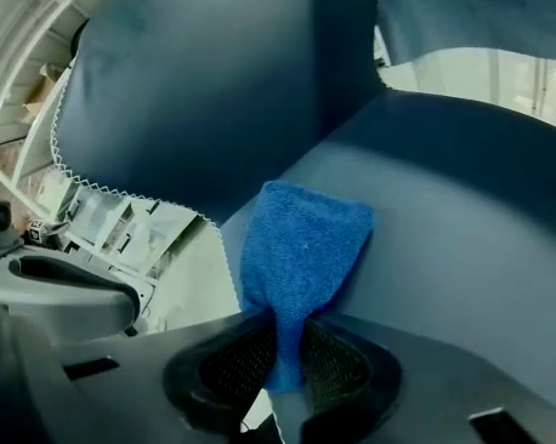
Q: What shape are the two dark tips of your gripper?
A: They are rounded, like elongated ovals.
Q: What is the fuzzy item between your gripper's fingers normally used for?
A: Wiping and cleaning surfaces
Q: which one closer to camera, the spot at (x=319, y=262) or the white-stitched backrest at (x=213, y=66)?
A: the spot at (x=319, y=262)
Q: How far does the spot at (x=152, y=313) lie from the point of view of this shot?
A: 123.6cm
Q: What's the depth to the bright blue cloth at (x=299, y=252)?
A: 11.2cm
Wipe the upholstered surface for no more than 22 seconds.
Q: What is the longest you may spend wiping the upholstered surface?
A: 22 seconds
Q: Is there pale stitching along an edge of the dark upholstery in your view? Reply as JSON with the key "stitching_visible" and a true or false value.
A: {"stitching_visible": true}
